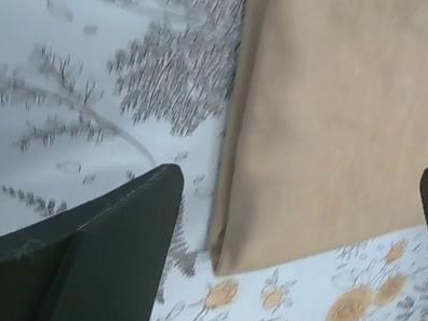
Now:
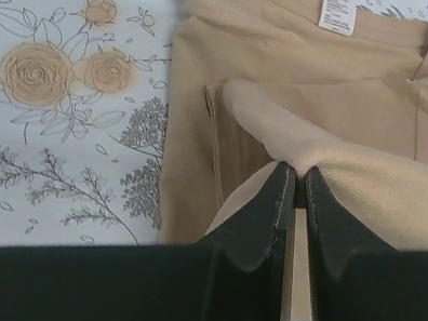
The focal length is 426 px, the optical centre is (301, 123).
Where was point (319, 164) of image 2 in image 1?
moved
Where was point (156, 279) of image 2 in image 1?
on the gripper
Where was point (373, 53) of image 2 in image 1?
out of view
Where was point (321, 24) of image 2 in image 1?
out of view
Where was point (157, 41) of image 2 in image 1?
out of view
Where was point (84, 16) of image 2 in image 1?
out of view
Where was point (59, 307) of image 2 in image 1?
on the gripper
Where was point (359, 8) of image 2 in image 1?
out of view
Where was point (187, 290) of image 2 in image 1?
on the gripper
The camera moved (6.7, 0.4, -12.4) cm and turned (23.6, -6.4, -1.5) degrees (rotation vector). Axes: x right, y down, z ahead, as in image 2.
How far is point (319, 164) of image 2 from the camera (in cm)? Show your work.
In image 1: it moved, so can't triangulate
Depth by eye ≈ 15.3 cm
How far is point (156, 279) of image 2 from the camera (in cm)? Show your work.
In image 1: it moves with the camera, so can't triangulate
Depth by eye ≈ 3.3 cm
